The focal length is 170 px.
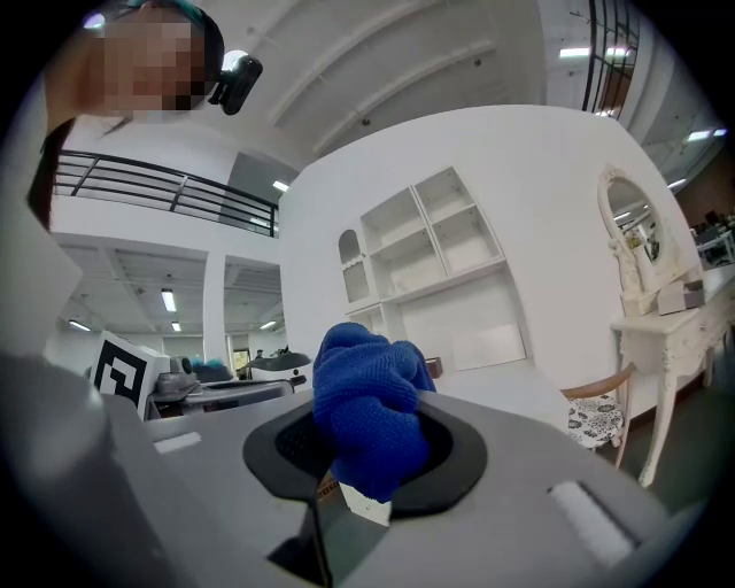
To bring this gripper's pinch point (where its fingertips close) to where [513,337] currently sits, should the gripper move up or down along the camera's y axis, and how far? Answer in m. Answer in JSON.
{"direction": "down", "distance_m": 0.164}

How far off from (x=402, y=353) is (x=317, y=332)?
1719 mm

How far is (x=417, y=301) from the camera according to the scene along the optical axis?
115.6 cm

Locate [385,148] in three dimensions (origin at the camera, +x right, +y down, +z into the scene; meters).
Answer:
(0.157, -1.435, 1.366)

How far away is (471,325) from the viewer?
93.7 centimetres

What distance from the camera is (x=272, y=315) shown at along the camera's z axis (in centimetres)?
492.5

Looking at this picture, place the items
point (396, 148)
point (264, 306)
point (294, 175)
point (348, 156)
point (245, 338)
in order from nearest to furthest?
point (396, 148)
point (348, 156)
point (294, 175)
point (264, 306)
point (245, 338)

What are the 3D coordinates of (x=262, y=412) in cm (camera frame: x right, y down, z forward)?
(-4.8, 5.2, 6.3)

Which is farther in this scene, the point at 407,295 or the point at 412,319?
the point at 412,319

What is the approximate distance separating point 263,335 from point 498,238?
264.56 inches

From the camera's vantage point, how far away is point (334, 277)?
1582mm

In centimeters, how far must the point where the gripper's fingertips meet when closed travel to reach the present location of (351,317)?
107.5

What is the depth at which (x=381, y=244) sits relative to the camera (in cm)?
129.8

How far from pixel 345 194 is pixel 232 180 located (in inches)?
133.68

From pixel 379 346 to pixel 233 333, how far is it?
23.578 ft

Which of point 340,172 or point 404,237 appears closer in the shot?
point 404,237

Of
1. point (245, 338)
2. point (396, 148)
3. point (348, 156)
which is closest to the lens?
point (396, 148)

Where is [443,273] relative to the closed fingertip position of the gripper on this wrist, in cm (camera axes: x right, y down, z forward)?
(38.7, -17.3, 72.9)

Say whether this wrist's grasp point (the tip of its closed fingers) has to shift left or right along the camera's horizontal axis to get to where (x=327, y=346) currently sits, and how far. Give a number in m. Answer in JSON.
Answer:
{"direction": "left", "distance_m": 0.018}

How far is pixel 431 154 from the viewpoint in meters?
1.106

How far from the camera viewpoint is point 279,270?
2.417 m

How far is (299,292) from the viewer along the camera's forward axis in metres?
1.917

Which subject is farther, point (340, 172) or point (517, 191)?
point (340, 172)

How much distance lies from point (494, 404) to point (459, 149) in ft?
5.171

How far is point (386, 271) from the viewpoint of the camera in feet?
3.976

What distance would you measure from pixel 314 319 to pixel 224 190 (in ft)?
8.632

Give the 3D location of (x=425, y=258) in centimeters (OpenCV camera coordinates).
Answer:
(38.5, -26.3, 113.4)
